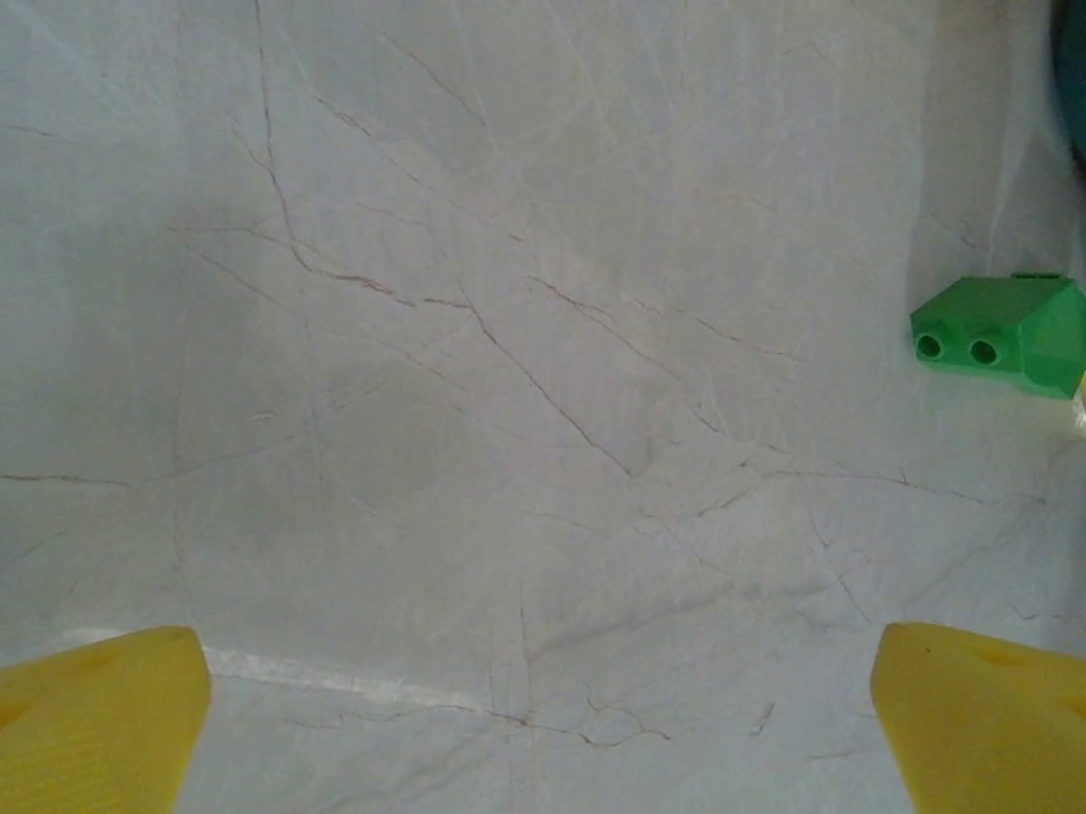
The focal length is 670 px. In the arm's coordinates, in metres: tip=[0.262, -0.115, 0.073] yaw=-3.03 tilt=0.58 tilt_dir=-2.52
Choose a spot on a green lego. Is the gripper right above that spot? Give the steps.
Green lego: pixel (1005, 331)
Spot straight below the gripper: (404, 536)
Offset right in the picture ≈ 0.161 m
Offset up in the picture ≈ 0.038 m
Picture right, in the arm's axes = (cos(yaw), sin(yaw)) = (cos(-3.03), sin(-3.03)) = (-0.994, -0.111)
Picture up, in the arm's axes = (-sin(yaw), cos(yaw)) = (0.111, -0.994)
Move = offset right × picture right + offset up × picture up = 0.161 × (-0.994, -0.111) + 0.038 × (0.111, -0.994) = (-0.156, -0.056) m
New position = tip + move = (0.262, -0.115) + (-0.156, -0.056) = (0.106, -0.171) m
Distance to move = √((-0.156)² + (-0.056)²) = 0.166 m
Lined up (within 0.02 m)? 0.166 ≥ 0.02, so no
